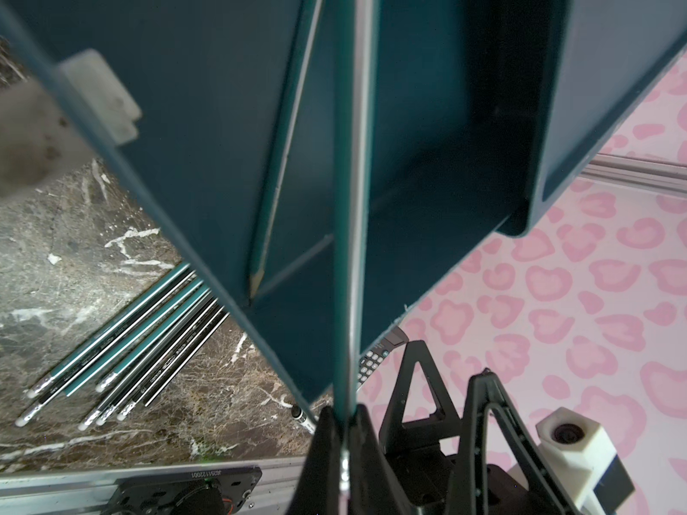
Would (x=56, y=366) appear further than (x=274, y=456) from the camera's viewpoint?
No

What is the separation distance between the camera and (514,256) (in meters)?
0.59

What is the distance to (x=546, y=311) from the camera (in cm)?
52.6

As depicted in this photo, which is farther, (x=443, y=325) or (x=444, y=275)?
(x=443, y=325)

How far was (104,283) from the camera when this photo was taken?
0.753 feet

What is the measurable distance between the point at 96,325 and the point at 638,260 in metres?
0.74

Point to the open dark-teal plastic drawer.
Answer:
(441, 187)

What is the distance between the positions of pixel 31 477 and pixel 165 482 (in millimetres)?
124

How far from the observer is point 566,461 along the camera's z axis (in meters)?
0.19

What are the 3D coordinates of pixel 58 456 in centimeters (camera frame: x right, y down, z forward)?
(-25.5, 16.7, 25.7)

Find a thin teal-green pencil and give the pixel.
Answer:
(349, 201)

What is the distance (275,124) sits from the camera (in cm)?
11.1

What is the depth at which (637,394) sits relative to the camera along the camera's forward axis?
427 mm

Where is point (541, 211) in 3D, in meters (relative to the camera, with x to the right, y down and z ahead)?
(0.082, -0.018, 0.120)

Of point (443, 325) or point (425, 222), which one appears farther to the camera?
point (443, 325)

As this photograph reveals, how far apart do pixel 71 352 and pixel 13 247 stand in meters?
0.09

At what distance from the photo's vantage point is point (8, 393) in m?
0.22

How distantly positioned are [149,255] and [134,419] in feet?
0.55

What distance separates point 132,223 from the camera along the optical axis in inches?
8.89
